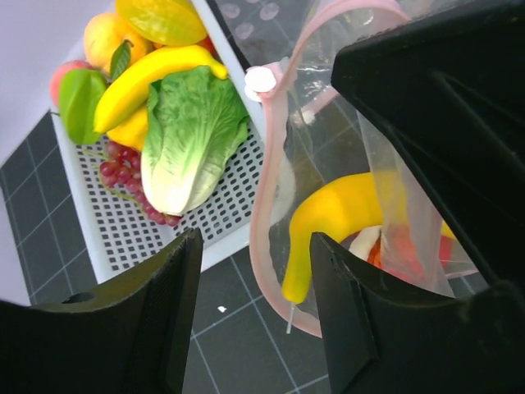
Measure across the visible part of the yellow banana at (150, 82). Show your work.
Actual span ≈ 14.1 cm
Edge pixels: (97, 106), (211, 55)
Apparent span = sqrt((211 - 97)^2 + (106 - 55)^2) = 125 px
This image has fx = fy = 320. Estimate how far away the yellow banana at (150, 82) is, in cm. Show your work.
Distance = focal length * actual span / apparent span = 320 * 14.1 / 125 = 36.1 cm
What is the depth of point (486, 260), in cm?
7.1
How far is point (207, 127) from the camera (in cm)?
36.5
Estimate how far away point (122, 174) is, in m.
0.416
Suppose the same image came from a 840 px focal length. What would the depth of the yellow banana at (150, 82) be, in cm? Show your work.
Distance = focal length * actual span / apparent span = 840 * 14.1 / 125 = 94.8 cm
